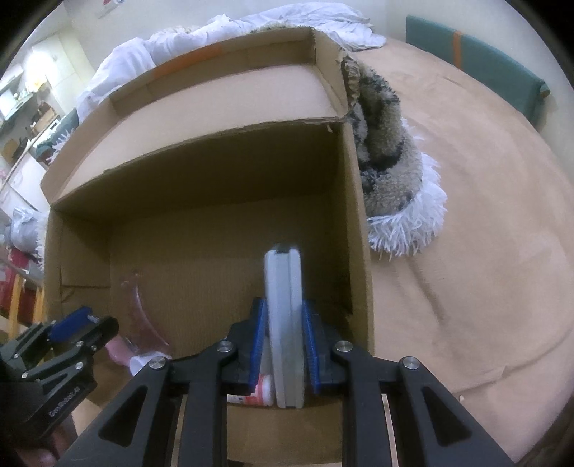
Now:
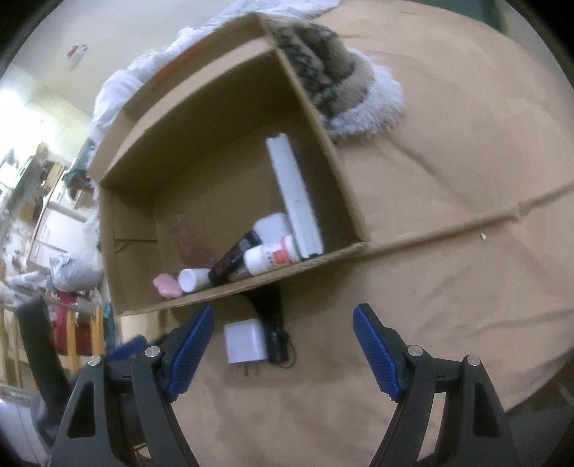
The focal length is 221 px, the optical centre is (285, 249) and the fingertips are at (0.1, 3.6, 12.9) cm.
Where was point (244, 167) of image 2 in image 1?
[229, 251]
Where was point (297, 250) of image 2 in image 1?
[273, 394]
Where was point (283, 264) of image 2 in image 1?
[253, 404]
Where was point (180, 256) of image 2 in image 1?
[130, 322]
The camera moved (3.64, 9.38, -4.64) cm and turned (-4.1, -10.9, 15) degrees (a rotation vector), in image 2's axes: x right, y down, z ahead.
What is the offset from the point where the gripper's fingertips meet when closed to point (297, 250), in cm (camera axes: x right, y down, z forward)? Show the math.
Same point in image 1: (273, 394)
Lens distortion: too large to triangulate
Depth by eye ≈ 18.7 cm
Right of the camera = (x − centre x) × depth ÷ focal length = (297 − 285) × 18.7 ÷ 221 = 1.0 cm
Down from the camera = (y − centre y) × depth ÷ focal length = (250 − 249) × 18.7 ÷ 221 = 0.1 cm
Offset = (right, down, depth) − fingertips = (1.0, 0.1, 18.7) − (0.1, 3.6, 12.9) = (0.9, -3.5, 5.8) cm
Would closing now pinch that exact spot? no
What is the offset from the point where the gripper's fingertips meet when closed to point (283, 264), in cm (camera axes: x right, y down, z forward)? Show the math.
Same point in image 1: (253, 404)
Lens distortion: too large to triangulate
Depth by eye ≈ 19.0 cm
Right of the camera = (x − centre x) × depth ÷ focal length = (283 − 285) × 19.0 ÷ 221 = -0.2 cm
Down from the camera = (y − centre y) × depth ÷ focal length = (264 − 249) × 19.0 ÷ 221 = 1.3 cm
Offset = (right, down, depth) − fingertips = (-0.2, 1.3, 19.0) − (0.1, 3.6, 12.9) = (-0.3, -2.3, 6.1) cm
Would closing now pinch that exact spot? no
